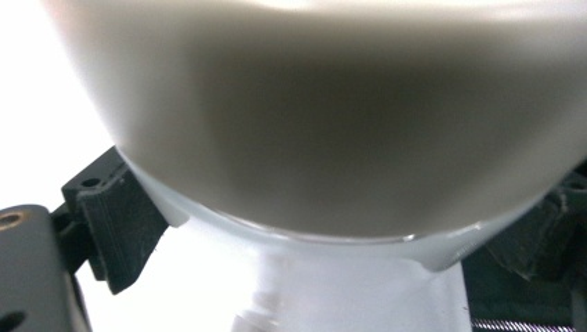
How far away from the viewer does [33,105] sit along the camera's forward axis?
0.706 ft

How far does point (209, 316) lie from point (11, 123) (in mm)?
191

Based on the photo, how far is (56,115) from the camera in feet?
0.698

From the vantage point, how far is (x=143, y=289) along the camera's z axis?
154mm

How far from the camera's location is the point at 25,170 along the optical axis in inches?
7.29

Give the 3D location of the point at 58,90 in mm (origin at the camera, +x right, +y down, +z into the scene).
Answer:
(-179, -58, 227)

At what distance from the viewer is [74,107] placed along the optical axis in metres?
0.219

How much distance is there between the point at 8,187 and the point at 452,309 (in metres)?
0.266

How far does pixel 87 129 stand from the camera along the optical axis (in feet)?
0.686

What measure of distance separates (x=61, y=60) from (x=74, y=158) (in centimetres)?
10.9

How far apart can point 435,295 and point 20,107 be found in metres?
0.302

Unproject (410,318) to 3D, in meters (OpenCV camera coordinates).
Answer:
(0.063, 0.082, 0.160)

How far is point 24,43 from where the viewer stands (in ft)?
0.829

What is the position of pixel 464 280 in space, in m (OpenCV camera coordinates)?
(0.105, 0.070, 0.183)

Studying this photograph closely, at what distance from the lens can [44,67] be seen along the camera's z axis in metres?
0.240

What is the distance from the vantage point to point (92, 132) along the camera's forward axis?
0.208 metres

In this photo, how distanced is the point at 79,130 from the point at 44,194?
0.051m

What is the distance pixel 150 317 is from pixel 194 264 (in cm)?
3.1
